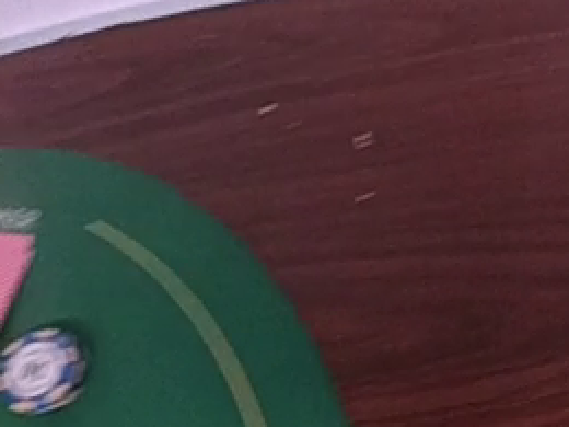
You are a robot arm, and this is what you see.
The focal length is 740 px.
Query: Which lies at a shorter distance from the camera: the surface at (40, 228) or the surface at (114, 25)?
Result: surface at (40, 228)
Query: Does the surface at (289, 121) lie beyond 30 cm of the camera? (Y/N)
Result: Y.
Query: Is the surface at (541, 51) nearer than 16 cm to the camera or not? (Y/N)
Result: N.
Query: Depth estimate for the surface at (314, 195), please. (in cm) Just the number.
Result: 36.7
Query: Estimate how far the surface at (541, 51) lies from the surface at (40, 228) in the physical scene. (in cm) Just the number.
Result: 29.2
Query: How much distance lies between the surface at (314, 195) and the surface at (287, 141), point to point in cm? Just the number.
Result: 3.9
